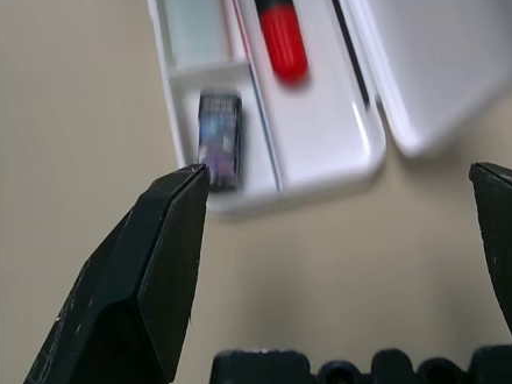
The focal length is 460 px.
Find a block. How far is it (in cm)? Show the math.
Position in the image: (220, 136)
Edge pixels: (219, 93), (219, 192)
Span in the image = 192 − 93 = 99 px
Actual span ≈ 4.1 cm
Distance = focal length × actual span ÷ span in the image = 460 × 4.1 ÷ 99 = 19.1 cm
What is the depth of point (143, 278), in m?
0.078
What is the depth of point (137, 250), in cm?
8.3
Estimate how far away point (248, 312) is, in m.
0.178
